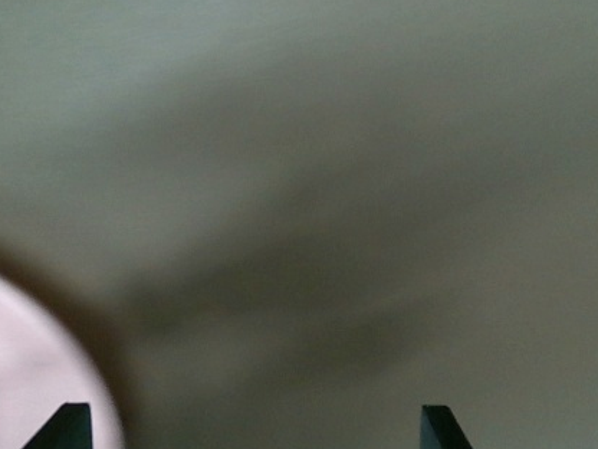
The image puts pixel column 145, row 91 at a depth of 216mm.
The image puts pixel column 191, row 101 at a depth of 219mm.
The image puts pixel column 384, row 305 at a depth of 252mm.
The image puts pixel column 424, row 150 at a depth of 234mm.
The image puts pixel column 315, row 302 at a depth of 248mm.
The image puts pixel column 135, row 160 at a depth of 222mm.
